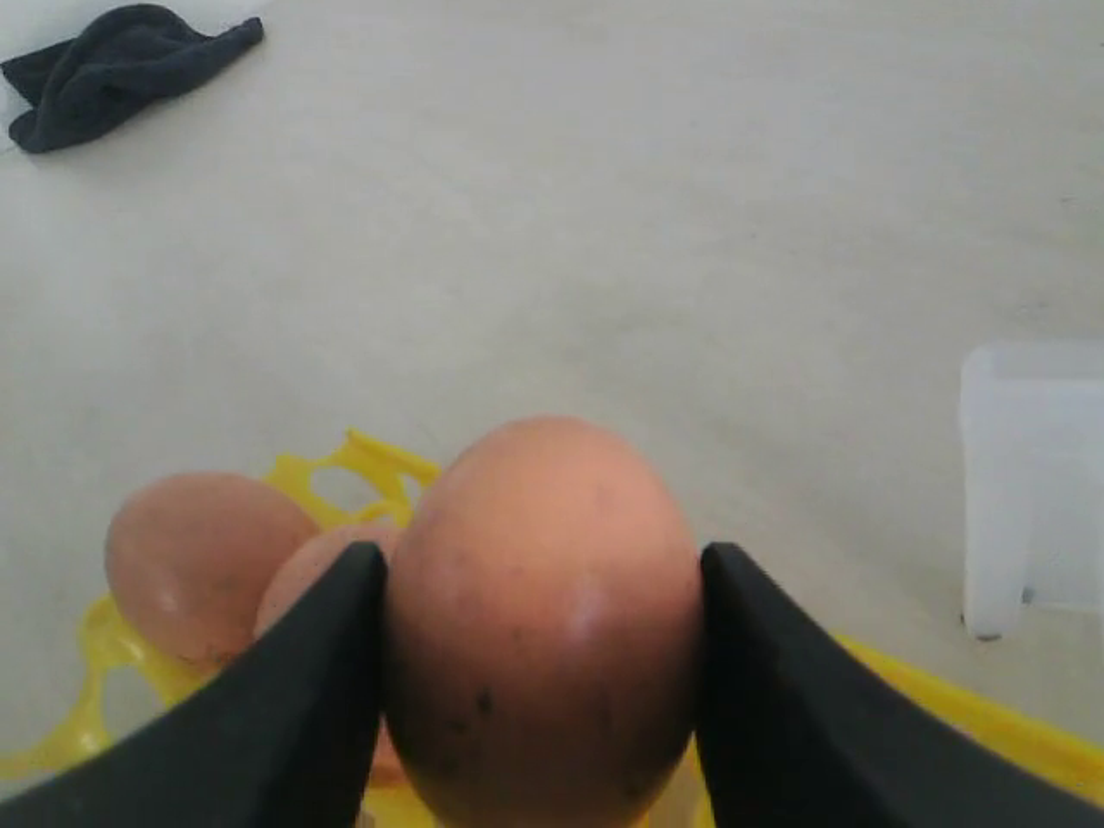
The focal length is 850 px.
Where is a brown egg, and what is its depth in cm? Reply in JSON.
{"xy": [542, 613], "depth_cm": 8.9}
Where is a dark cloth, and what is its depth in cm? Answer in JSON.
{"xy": [140, 56], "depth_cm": 66.4}
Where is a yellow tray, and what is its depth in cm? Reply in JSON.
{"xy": [1041, 749], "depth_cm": 16.5}
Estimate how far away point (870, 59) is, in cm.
38.1
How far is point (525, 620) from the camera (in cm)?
8.9
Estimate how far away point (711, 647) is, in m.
0.11
